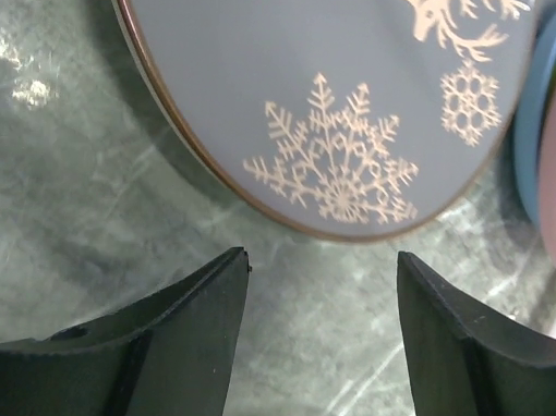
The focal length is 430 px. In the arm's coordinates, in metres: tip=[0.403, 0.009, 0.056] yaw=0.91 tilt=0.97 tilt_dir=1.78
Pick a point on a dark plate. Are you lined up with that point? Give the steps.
Dark plate: at (341, 80)
Going straight down, the gripper lands at: (257, 236)
Gap right in the picture ≈ 0.027 m
Gap up in the picture ≈ 0.064 m
Picture right, in the arm's axes = (cos(yaw), sin(yaw)) = (cos(0.91), sin(0.91)) = (0.614, 0.790)
Picture up, in the arm's axes = (-sin(yaw), cos(yaw)) = (-0.790, 0.614)
Move = gap right × picture right + gap up × picture up = 0.027 × (0.614, 0.790) + 0.064 × (-0.790, 0.614) = (-0.034, 0.061) m
New position = tip + move = (0.403, 0.009) + (-0.034, 0.061) = (0.369, 0.070) m
Length of the move = √((-0.034)² + 0.061²) = 0.070 m
Lined up (within 0.02 m)? 0.070 ≥ 0.02, so no
